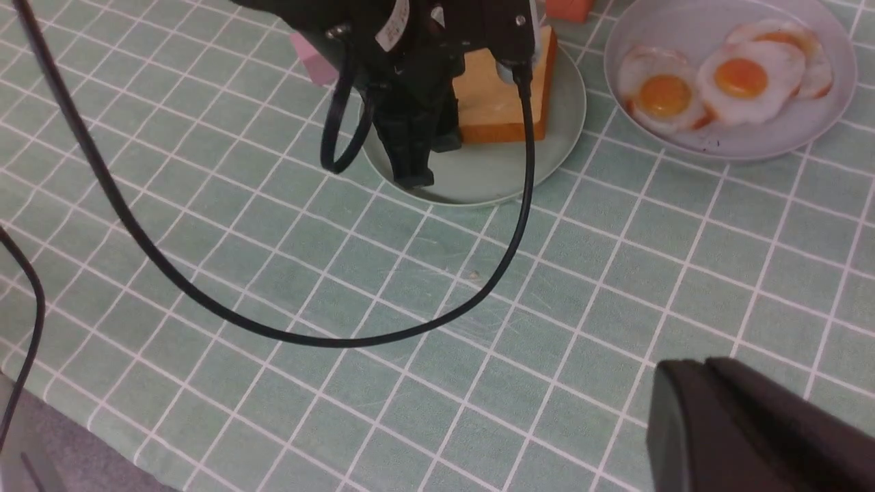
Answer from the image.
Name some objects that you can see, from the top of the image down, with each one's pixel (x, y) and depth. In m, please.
- round gray-green plate: [695, 29], 0.525 m
- fried egg: [817, 78], 0.483 m
- fried egg: [745, 82], 0.477 m
- fried egg: [657, 88], 0.497 m
- bread slice: [490, 108], 0.474 m
- round gray-green plate: [478, 175], 0.497 m

